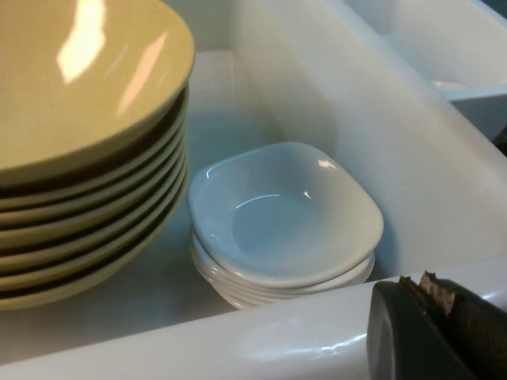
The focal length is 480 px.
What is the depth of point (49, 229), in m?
0.23
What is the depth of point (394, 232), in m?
0.35
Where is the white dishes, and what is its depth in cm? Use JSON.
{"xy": [287, 216], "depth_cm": 36.0}
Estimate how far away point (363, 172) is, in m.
0.37
